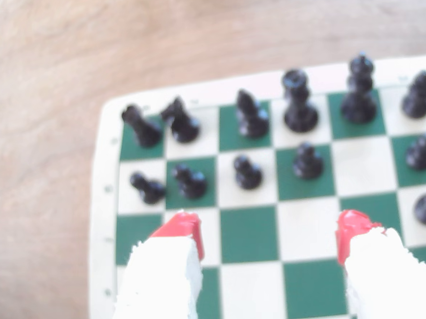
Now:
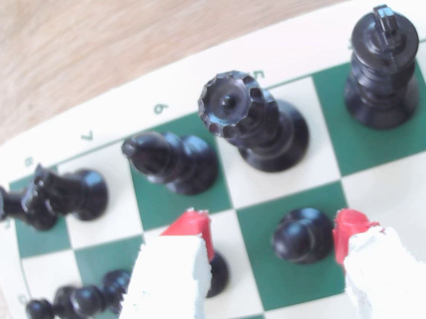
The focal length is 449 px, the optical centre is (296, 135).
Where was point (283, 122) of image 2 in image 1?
[309, 106]
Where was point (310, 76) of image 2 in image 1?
[325, 95]
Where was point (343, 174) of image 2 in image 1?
[333, 139]
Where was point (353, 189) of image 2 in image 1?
[336, 147]
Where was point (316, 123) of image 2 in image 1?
[323, 116]
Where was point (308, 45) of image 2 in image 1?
[327, 80]
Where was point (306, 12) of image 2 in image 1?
[329, 65]
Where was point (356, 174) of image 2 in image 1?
[339, 141]
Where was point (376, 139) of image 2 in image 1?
[352, 127]
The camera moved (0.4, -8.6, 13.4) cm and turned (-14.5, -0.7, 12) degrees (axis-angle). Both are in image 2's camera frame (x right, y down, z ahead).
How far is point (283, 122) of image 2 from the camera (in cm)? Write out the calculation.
In image 1: (309, 106)
Lens distortion: small
Without the rotation = (309, 106) rotated by (14.5, 0.7, -12) degrees = (296, -15)
Shift in y = -15 - 122 = -137 px
Pixels from centre = -15 - 135 = -150 px
Depth = (focal length · move down - pixels from centre · move ahead) / shift = (449 · (-8.6) - (-150) · 13.4) / (-137) = (-3861.4 - (-2010)) / (-137) = -1851.4 / (-137) = 13.5 cm
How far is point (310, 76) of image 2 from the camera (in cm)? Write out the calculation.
In image 1: (325, 95)
Lens distortion: small
Without the rotation = (325, 95) rotated by (14.5, 0.7, -12) degrees = (310, -30)
Shift in y = -30 - 76 = -106 px
Pixels from centre = -30 - 135 = -165 px
Depth = (focal length · move down - pixels from centre · move ahead) / shift = (449 · (-8.6) - (-165) · 13.4) / (-106) = (-3861.4 - (-2211)) / (-106) = -1650.4 / (-106) = 15.6 cm
